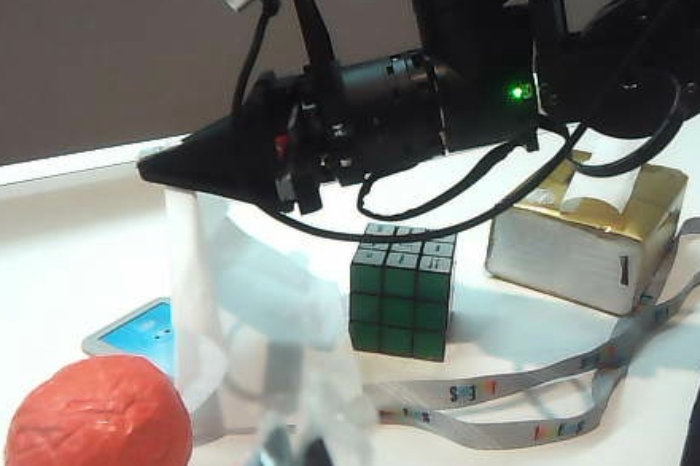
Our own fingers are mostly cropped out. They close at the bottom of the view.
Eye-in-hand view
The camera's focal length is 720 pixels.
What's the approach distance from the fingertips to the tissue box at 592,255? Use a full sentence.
Measured along the approach axis, the fingertips are short of the tissue box at 592,255 by 31.2 centimetres.
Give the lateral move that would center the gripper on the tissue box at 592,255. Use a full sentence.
The lateral move that lines the hand up with the tissue box at 592,255 is 15.1 centimetres to the right.
